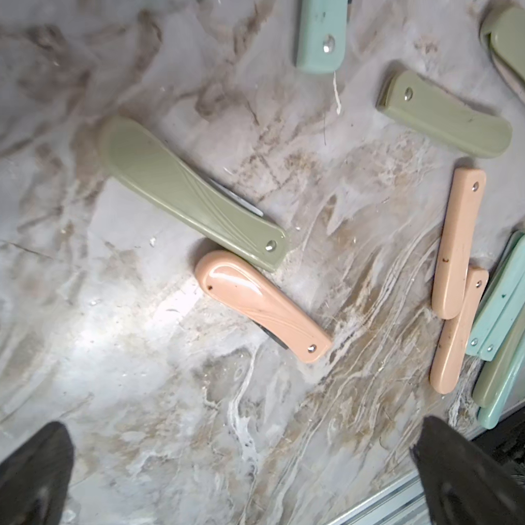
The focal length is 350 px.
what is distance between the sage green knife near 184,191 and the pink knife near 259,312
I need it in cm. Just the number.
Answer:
7.2
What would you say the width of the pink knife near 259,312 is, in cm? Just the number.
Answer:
2.0
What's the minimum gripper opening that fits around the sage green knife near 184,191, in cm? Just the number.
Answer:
2.0
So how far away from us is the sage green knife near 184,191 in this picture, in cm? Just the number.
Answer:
14.6
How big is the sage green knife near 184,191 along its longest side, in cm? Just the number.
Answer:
9.8
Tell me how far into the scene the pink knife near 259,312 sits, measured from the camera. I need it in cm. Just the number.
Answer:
17.9
